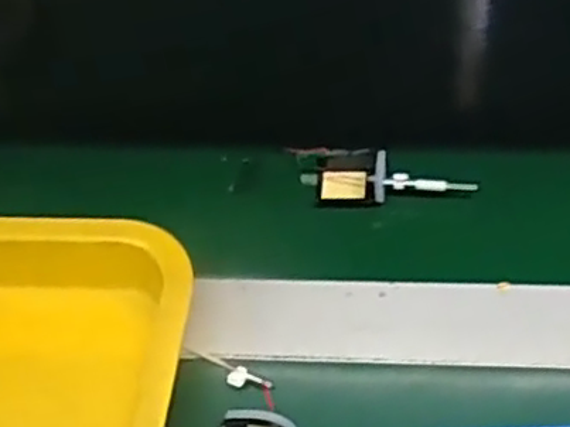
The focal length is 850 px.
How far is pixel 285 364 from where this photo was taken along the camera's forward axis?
1.392 feet

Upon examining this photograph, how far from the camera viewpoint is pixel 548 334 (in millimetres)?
410

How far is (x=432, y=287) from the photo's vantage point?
438mm

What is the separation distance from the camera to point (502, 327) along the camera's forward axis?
1.365 feet

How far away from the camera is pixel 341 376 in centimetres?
41.8
